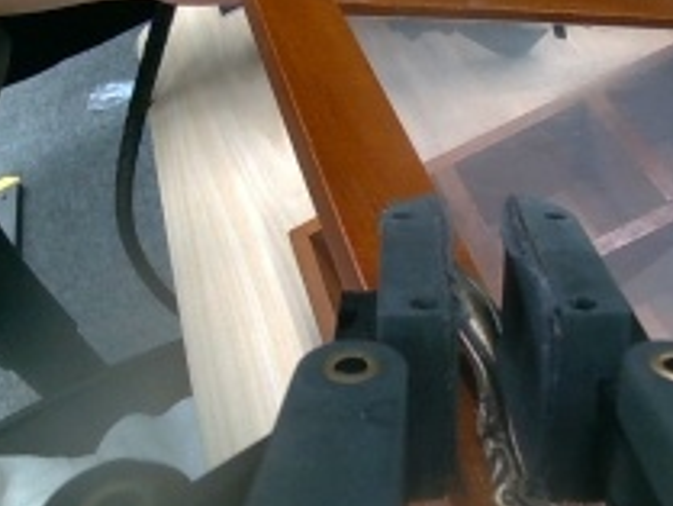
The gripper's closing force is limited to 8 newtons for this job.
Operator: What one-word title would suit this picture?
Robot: Gripper
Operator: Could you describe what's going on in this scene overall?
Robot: A dark two-fingered gripper is positioned around an ornate metal piece on a reddish-brown wooden frame. The frame has a clear panel, and through it a box with dividers can be seen. It all sits on a pale wood-grain surface, with grey carpet visible off to the left.
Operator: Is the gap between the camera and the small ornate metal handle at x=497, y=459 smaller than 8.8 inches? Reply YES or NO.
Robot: YES.
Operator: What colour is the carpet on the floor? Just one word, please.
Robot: Grey
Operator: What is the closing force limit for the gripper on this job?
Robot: The gripper's closing force is limited to 8 newtons.
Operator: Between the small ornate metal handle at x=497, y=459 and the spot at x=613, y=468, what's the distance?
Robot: Straight line: 0.8 inches.
